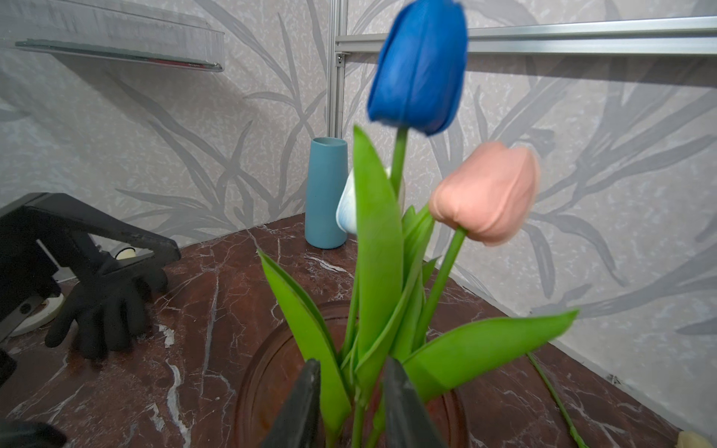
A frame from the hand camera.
<question>Looking at this frame, should the TCP go left to align with the thin green tulip stem at column 534, row 361?
A. No B. Yes</question>
<answer>A</answer>
